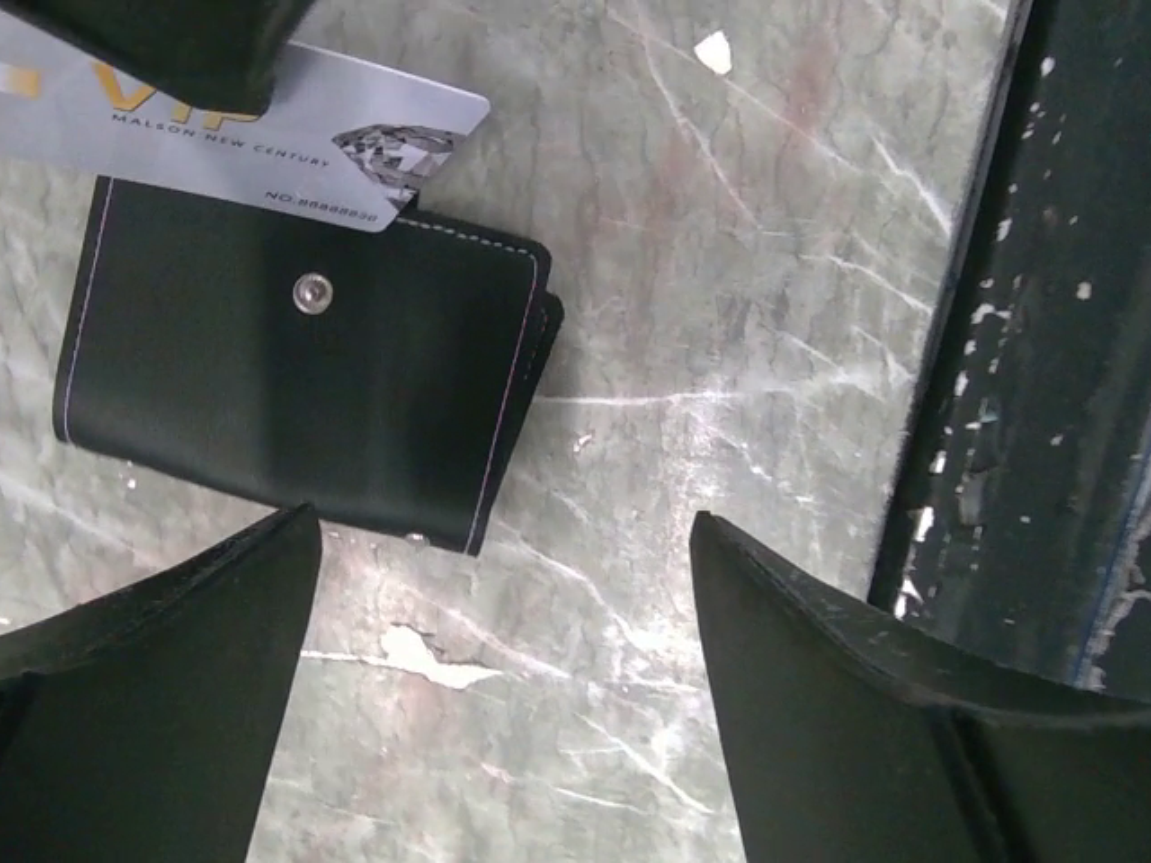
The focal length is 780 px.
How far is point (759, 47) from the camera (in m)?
0.19
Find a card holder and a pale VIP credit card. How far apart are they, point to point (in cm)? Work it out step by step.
Card holder: at (306, 358), depth ≈ 18.4 cm
Pale VIP credit card: at (328, 160), depth ≈ 15.1 cm
Difference in the image plane ≈ 3.8 cm
Depth difference = 18.4 - 15.1 = 3.3 cm
Distance = sqrt(difference in the image plane^2 + depth difference^2) = sqrt(3.8^2 + 3.3^2) = 5.0 cm
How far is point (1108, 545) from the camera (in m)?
0.22
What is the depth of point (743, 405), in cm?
21.0
